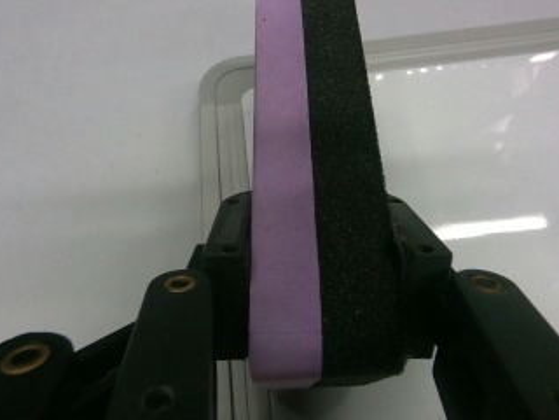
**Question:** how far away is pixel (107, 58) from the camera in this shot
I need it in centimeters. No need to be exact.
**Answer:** 19 centimeters

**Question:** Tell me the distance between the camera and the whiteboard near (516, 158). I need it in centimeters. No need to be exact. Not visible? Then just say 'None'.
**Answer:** 14 centimeters

